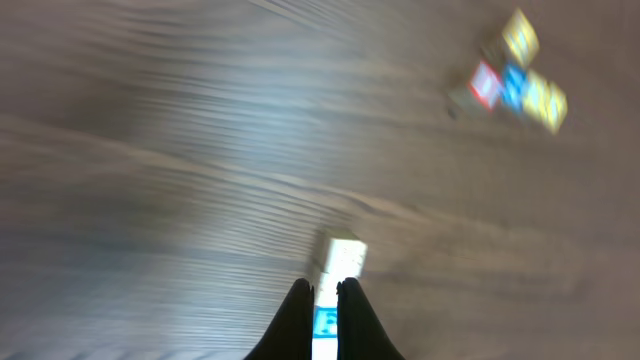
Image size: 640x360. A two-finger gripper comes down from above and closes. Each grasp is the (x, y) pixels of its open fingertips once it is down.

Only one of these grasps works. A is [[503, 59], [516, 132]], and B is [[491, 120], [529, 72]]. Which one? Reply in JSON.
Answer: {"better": "B", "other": "finger_hits_object"}

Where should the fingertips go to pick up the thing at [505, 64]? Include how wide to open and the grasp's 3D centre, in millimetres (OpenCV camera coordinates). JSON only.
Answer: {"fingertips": [[490, 127], [530, 67]], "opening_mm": 80, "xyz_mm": [198, -88, 339]}

